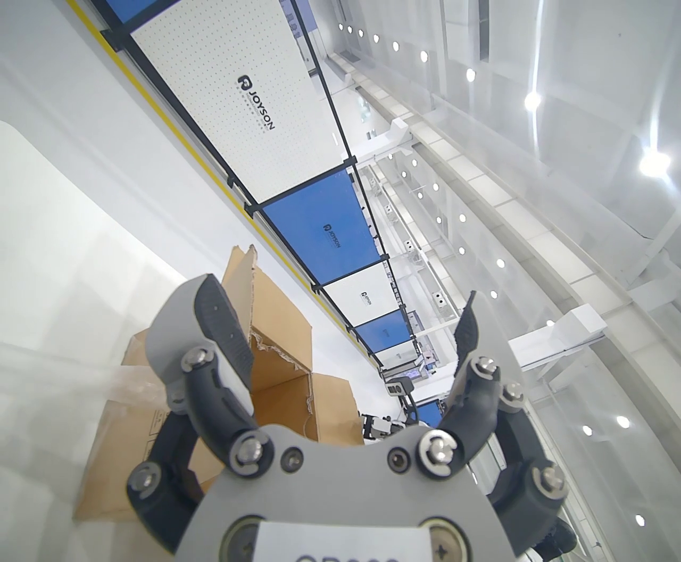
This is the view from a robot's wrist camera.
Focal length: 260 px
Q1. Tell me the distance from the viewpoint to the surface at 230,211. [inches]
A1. 85.1 inches.

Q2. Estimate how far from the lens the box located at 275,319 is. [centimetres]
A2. 49.7 centimetres.

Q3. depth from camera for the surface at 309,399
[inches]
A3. 20.9 inches.

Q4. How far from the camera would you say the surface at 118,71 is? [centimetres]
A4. 143.7 centimetres.

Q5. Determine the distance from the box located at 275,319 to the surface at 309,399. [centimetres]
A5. 18.9 centimetres.

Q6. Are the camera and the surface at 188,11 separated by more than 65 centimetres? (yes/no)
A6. Yes.

